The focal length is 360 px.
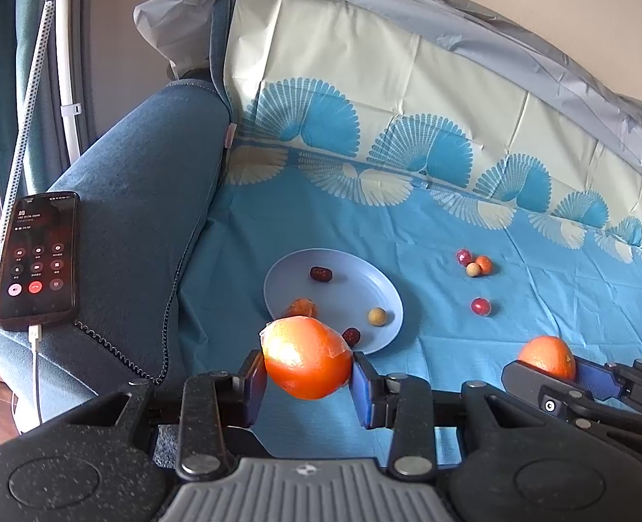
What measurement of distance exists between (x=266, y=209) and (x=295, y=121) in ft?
0.770

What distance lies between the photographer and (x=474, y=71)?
71.9cm

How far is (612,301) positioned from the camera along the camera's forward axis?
27.46 inches

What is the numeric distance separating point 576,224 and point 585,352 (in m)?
0.551

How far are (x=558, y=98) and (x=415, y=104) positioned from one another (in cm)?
41.7

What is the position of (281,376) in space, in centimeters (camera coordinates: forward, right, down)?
(13.4, -1.5, 4.5)

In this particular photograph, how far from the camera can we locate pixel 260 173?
0.763 m

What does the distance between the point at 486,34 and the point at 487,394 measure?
87.9 centimetres

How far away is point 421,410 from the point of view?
8.2 centimetres

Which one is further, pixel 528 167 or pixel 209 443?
pixel 528 167

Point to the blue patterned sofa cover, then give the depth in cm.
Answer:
[538,317], 59.8 cm

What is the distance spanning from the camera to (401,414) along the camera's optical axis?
8.1cm

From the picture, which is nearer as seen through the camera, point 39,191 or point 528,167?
point 39,191

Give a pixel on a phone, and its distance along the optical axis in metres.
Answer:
[37, 261], 0.241 metres

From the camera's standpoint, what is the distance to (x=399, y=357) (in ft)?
1.547

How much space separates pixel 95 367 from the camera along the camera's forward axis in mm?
239

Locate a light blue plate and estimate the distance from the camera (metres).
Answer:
[359, 288], 0.555 metres

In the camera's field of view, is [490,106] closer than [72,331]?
No

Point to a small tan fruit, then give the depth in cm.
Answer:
(377, 317), 49.6 cm

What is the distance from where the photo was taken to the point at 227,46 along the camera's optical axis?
66.7 cm

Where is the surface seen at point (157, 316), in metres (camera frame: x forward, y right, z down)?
(0.358, -0.176, 0.059)

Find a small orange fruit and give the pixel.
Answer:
(301, 308)
